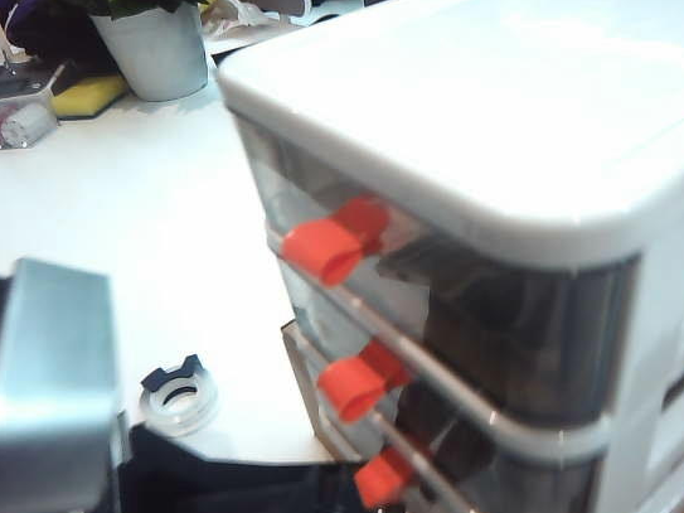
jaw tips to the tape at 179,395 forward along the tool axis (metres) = 0.229
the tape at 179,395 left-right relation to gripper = left
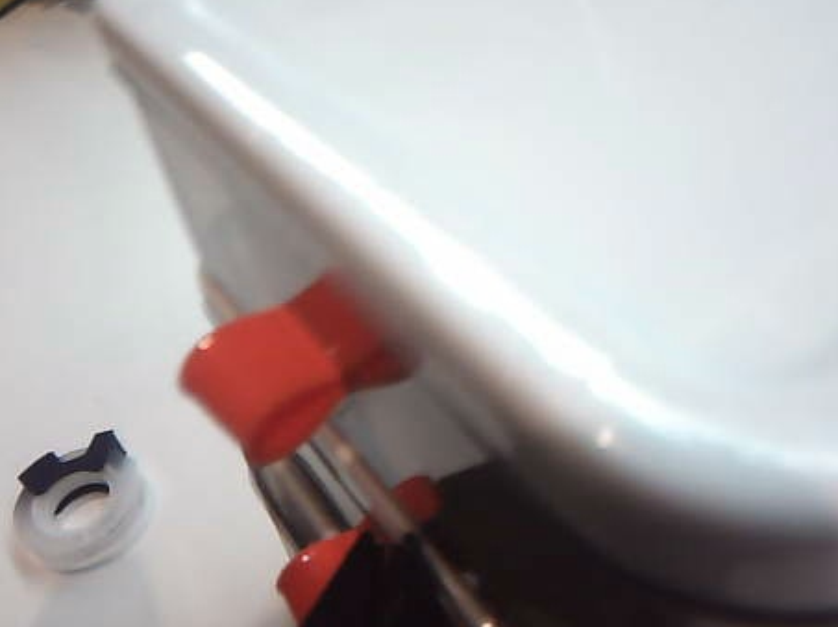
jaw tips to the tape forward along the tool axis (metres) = 0.176
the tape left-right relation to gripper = left
